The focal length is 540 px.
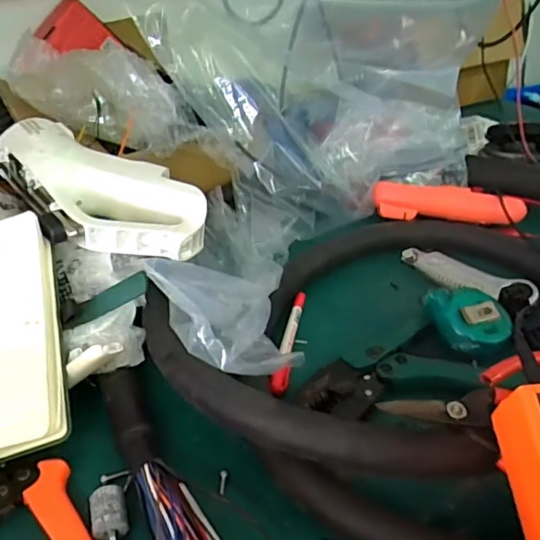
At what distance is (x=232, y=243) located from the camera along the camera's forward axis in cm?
61.7

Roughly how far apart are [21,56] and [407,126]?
517mm

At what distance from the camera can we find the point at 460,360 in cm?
47.1

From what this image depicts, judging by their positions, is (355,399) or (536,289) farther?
(536,289)

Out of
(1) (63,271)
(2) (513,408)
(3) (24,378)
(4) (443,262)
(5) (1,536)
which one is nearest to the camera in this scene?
(2) (513,408)

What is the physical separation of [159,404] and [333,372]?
15.2 centimetres

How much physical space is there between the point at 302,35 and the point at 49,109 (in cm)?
30.7

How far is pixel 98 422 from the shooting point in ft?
1.471

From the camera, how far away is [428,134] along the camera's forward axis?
0.653 meters

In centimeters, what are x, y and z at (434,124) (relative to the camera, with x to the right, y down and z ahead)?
(19.6, -17.4, 64.6)

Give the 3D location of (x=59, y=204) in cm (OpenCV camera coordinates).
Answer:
(-19.4, -6.0, 49.7)

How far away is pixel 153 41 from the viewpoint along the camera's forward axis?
1.734 ft

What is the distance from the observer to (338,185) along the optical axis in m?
0.691

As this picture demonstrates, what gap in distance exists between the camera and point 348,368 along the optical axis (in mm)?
470

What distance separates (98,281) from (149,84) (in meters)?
0.225

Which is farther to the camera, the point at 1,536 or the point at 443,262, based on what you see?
the point at 443,262

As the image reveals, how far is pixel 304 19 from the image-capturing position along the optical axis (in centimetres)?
59.5

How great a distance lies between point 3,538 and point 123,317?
0.189 metres

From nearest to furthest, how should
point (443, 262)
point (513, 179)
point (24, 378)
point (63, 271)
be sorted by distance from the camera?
point (24, 378)
point (63, 271)
point (443, 262)
point (513, 179)

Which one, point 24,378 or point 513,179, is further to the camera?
point 513,179

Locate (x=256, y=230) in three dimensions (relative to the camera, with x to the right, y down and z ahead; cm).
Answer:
(-1.5, -4.5, 62.3)

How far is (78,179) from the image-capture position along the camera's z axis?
0.515 metres

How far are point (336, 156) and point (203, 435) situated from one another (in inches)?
14.58
